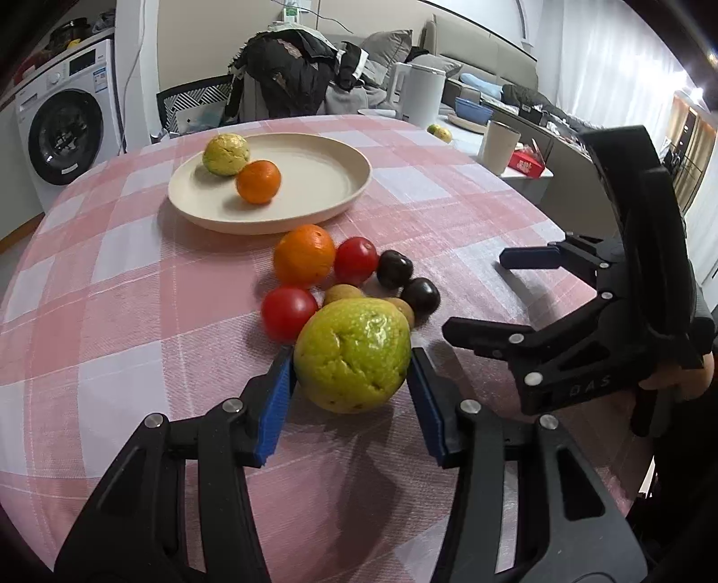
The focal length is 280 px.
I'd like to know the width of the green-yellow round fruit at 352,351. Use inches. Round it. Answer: about 2 inches
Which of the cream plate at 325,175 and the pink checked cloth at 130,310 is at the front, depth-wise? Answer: the pink checked cloth
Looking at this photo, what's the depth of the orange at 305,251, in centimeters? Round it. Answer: about 15 centimeters
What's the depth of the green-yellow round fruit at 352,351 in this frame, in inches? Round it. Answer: about 4 inches
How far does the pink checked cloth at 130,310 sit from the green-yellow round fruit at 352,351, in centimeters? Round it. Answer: about 16 centimeters
